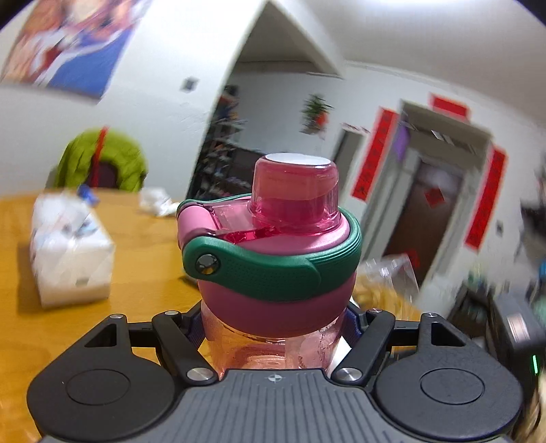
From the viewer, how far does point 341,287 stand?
9.0 centimetres

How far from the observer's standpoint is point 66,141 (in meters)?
1.001

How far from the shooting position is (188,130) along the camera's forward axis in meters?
1.675

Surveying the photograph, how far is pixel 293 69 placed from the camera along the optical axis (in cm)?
319.7

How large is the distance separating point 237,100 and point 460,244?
3.887m

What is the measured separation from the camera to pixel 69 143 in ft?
3.171

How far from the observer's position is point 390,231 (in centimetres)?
378.9

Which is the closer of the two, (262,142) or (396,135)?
(396,135)

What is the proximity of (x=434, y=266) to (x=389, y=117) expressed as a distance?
7.570ft

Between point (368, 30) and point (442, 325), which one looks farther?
point (368, 30)

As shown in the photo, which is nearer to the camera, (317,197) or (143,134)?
(317,197)

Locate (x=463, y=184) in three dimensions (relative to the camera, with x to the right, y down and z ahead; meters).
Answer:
(2.883, -0.841, 3.014)

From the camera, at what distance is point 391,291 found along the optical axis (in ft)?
1.228

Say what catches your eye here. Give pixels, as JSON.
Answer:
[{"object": "water bottle", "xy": [269, 239]}]

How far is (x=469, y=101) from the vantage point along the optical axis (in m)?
2.082

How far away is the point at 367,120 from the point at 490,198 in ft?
5.926

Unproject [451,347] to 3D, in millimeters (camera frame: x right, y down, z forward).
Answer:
(57, 35, 62)

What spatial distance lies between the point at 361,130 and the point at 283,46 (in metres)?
1.671
